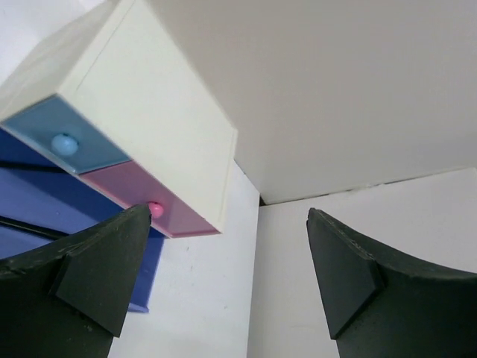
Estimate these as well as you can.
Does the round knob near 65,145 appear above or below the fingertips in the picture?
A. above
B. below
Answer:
A
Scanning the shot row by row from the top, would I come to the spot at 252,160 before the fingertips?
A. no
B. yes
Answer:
B
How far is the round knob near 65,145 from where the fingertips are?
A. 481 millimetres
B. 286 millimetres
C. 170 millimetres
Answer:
C
